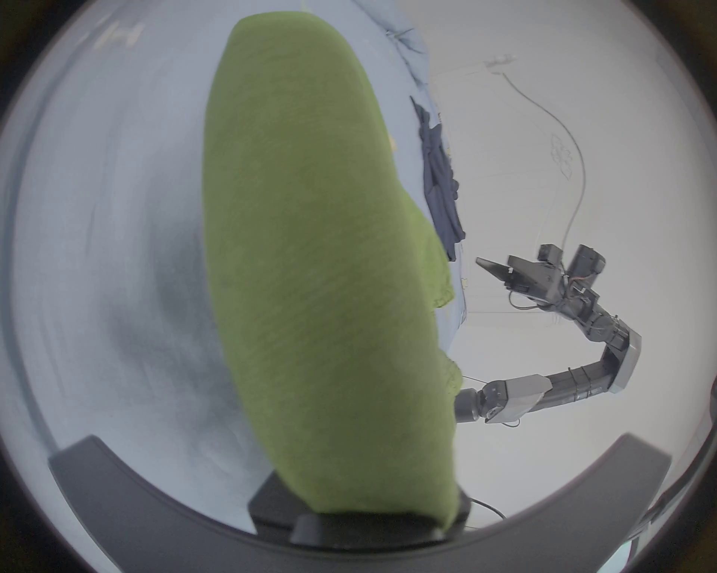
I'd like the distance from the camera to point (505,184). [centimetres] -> 65.5 cm
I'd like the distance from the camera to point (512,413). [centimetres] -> 30.1 cm
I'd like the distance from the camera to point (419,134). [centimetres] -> 39.3 cm
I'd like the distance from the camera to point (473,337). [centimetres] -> 76.6 cm
